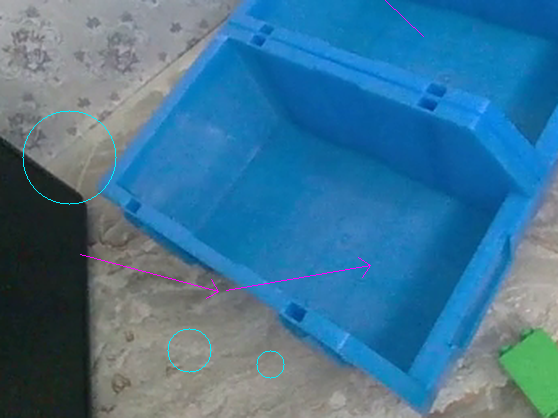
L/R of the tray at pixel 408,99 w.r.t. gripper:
Right.
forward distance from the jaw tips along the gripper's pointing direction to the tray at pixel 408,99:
11.1 in.
